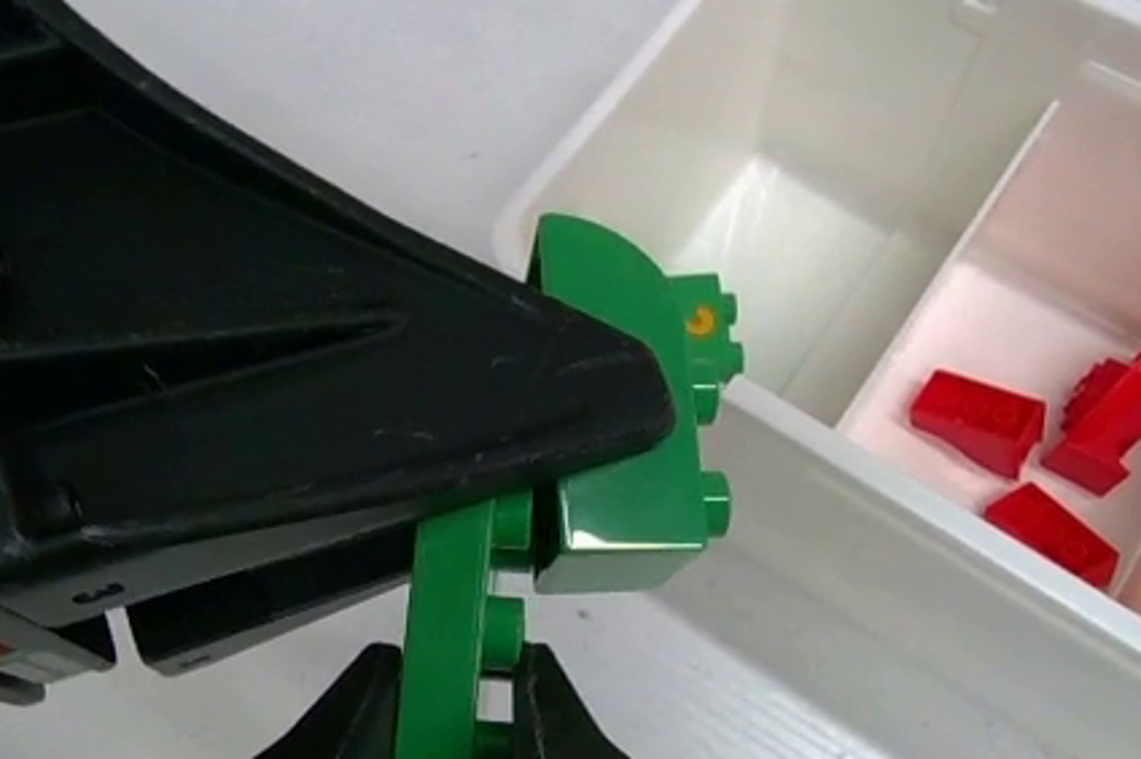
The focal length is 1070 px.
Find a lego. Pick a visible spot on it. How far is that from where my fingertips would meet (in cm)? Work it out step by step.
Where the fingertips would meet: at (457, 667), depth ~ 14.9 cm
Lego: at (994, 426), depth ~ 29.2 cm
Forward = object depth - fingertip depth = 29.2 - 14.9 = 14.3 cm
Right of the fingertips ~ 14.3 cm
Down from the fingertips ~ -4.8 cm
Straight-line distance = sqrt(forward**2 + right**2 + down**2) = sqrt(14.3**2 + 14.3**2 + (-4.8)**2) = 20.8 cm
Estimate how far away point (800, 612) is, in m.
0.300
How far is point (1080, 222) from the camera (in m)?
0.295
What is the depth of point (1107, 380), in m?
0.290
